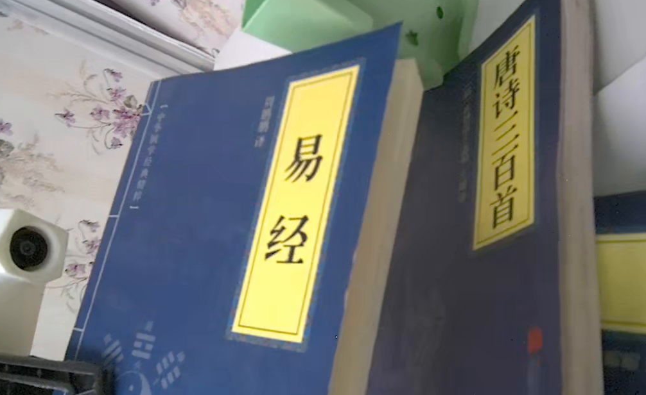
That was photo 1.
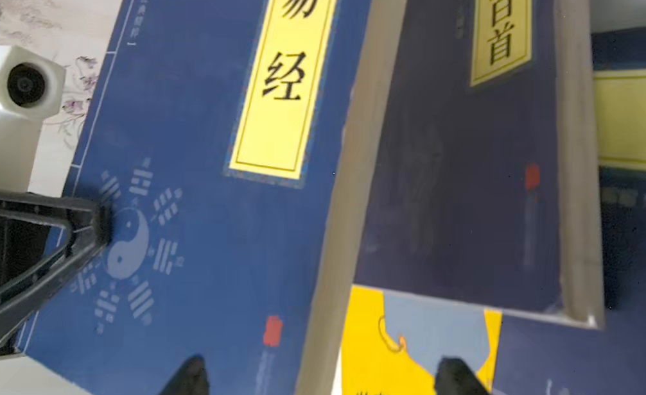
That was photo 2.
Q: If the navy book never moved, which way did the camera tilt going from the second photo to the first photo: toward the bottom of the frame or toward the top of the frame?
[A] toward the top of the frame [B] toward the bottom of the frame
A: A
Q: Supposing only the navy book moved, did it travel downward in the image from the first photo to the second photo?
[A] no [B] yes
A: A
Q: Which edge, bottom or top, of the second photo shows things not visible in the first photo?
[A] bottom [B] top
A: A
